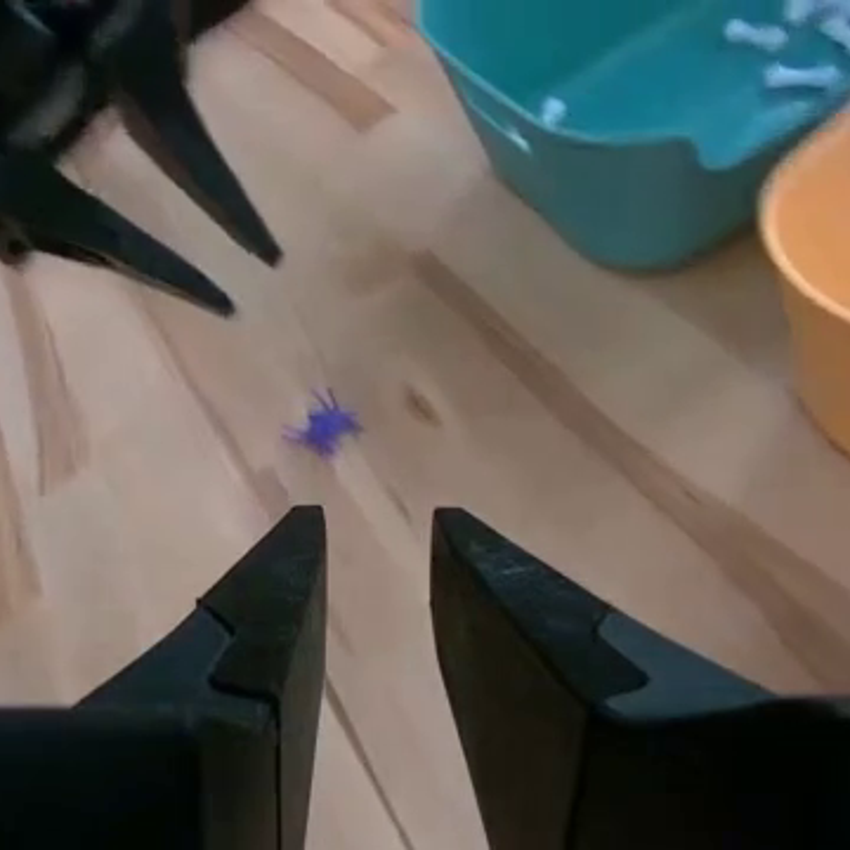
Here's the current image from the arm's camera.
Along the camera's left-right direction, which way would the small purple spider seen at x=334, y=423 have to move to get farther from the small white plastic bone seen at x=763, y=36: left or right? left
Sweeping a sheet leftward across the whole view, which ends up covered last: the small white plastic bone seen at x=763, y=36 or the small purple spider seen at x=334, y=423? the small purple spider
